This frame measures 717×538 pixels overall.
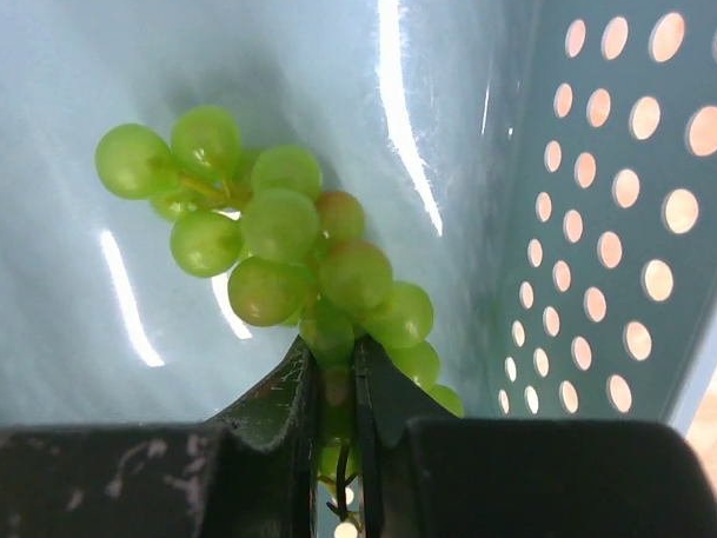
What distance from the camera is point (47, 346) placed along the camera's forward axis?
0.164 metres

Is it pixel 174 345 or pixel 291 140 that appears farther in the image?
pixel 174 345

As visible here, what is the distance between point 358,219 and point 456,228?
1.86 inches

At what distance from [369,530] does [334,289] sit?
59 mm

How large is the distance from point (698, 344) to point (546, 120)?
0.074m

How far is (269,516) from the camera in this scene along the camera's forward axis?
0.044m

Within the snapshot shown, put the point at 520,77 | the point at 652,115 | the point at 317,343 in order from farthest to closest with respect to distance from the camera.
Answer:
the point at 520,77
the point at 317,343
the point at 652,115

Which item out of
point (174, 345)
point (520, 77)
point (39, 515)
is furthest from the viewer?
point (174, 345)

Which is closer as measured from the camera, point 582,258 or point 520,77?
point 582,258

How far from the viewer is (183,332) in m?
0.167

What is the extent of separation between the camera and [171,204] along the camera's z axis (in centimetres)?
12.3

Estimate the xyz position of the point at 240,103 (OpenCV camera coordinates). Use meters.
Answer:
(-0.035, -0.049, 0.136)

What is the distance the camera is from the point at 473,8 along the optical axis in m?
0.131

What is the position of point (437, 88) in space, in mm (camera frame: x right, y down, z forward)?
(24, -55, 140)

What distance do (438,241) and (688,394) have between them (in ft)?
0.287

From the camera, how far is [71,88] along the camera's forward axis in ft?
0.425

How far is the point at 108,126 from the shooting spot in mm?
135

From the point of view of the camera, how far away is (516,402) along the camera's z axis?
6.41 inches

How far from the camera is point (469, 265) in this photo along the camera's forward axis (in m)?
0.167

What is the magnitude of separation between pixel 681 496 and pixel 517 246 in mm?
129

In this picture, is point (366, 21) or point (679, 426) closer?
point (679, 426)

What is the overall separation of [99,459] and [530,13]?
0.492 feet

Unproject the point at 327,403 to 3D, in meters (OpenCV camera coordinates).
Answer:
(-0.007, 0.030, 0.104)
